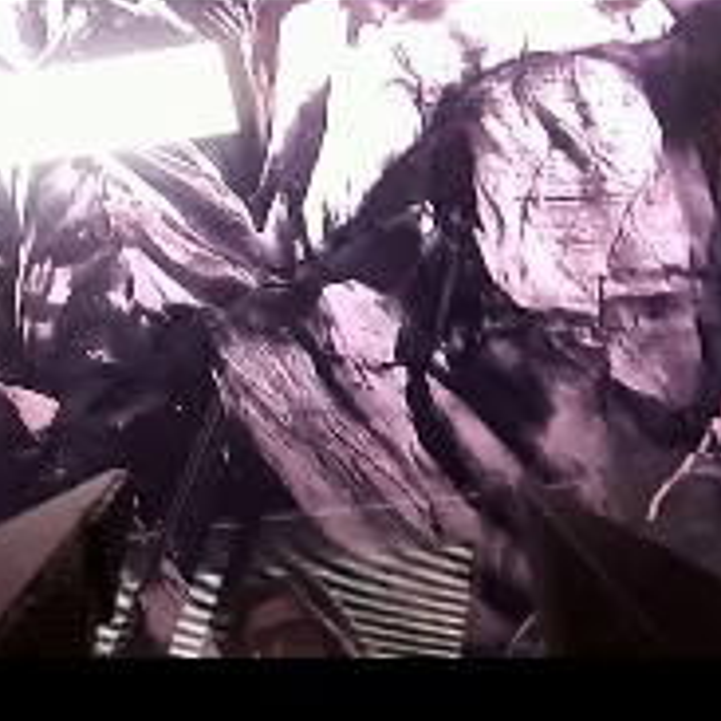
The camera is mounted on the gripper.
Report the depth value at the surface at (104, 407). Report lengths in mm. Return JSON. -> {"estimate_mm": 325}
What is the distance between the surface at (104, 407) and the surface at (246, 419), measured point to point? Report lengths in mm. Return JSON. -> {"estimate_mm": 52}
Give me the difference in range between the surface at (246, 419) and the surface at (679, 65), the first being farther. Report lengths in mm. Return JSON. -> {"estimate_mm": 64}
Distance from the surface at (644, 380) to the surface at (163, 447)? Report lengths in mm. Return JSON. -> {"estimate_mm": 171}
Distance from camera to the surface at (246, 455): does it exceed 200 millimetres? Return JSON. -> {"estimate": true}
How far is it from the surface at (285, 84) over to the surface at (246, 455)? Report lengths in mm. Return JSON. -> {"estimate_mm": 135}
